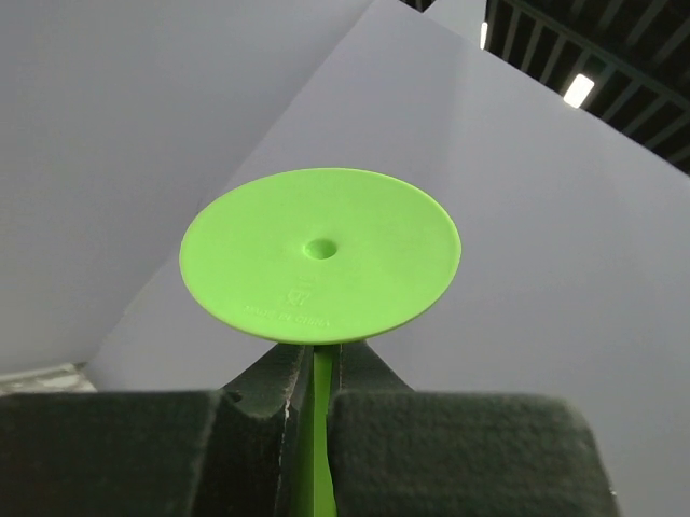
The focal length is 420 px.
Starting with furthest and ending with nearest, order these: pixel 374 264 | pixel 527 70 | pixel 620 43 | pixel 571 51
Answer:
pixel 527 70
pixel 571 51
pixel 620 43
pixel 374 264

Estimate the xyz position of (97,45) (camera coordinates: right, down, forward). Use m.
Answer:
(-0.282, -0.245, 0.470)

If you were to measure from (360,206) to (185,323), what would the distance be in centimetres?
77.9

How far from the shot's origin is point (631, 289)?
0.612 meters

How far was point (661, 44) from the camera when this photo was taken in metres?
1.963

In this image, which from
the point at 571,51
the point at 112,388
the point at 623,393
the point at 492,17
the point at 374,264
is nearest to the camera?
the point at 374,264

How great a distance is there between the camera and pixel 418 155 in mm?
713

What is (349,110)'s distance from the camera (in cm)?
75.4

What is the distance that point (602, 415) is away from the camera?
0.613 metres

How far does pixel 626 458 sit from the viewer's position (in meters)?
0.601

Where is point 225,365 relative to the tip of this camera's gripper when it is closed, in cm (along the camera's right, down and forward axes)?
(-22.3, 17.2, 64.1)

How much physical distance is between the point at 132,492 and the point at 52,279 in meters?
0.765

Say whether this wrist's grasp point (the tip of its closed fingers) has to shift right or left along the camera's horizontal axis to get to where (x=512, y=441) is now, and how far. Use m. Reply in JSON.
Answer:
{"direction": "right", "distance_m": 0.019}

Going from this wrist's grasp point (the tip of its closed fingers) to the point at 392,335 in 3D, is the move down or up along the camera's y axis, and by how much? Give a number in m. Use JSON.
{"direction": "down", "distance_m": 0.100}

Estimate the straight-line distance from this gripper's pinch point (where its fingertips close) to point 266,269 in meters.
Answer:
0.048

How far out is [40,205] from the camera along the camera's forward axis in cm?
55.1

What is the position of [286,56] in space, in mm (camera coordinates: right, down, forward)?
(-105, -349, 706)

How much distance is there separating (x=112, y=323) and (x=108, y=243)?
0.236 metres

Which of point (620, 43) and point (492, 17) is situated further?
point (492, 17)

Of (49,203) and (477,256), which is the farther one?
(477,256)

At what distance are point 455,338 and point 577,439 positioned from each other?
2.202 feet

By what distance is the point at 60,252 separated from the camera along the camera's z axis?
0.630 metres

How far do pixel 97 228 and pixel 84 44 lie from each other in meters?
0.288

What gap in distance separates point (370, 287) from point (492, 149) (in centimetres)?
65.1

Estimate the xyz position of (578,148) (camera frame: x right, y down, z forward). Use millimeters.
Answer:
(354, -178, 645)

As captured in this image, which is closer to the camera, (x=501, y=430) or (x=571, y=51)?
(x=501, y=430)

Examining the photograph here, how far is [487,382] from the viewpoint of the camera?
2.161ft
